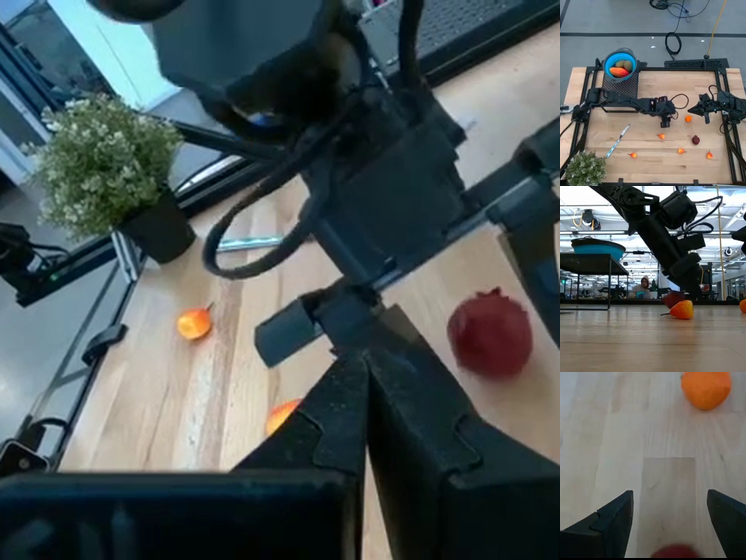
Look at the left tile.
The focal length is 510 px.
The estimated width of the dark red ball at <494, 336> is 45 millimeters.
